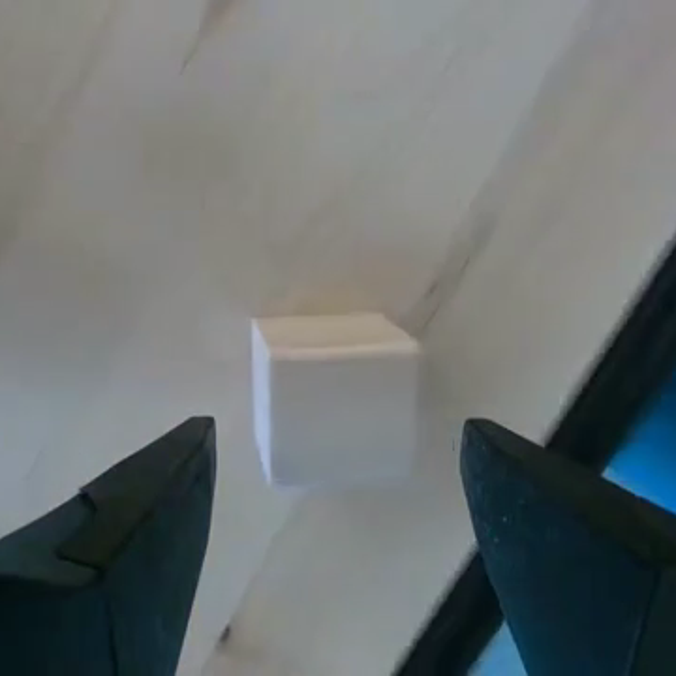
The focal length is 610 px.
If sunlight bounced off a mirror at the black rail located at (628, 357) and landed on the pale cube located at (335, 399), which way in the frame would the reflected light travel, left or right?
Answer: left
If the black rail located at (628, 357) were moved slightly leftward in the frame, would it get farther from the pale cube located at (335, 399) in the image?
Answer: no
